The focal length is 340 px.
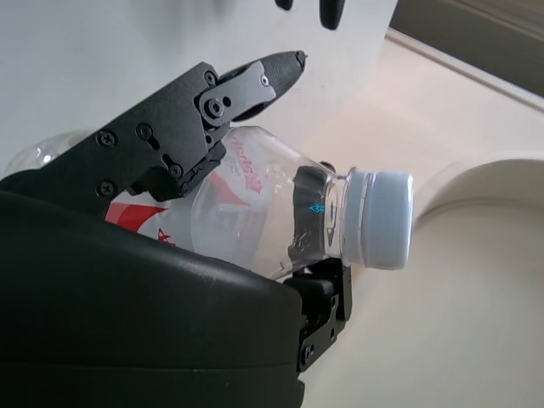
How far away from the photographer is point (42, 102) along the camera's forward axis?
0.786 feet

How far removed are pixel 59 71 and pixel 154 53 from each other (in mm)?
84

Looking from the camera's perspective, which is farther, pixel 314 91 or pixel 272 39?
pixel 314 91

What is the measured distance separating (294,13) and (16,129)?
0.351m

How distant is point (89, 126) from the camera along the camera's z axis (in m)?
0.281

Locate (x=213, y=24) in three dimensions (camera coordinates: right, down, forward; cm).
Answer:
(-6.6, -18.3, 33.6)

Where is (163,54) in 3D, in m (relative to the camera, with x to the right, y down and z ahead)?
(-0.106, -0.138, 0.306)

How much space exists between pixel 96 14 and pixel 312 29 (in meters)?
0.342

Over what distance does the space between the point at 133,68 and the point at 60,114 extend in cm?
7.2

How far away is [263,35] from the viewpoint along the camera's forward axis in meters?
0.411

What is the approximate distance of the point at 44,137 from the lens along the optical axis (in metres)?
0.254

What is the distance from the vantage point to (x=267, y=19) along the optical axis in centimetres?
40.0

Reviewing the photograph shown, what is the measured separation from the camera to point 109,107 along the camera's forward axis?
0.287 m

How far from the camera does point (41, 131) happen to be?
0.249 meters

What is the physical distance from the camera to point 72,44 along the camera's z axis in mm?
236
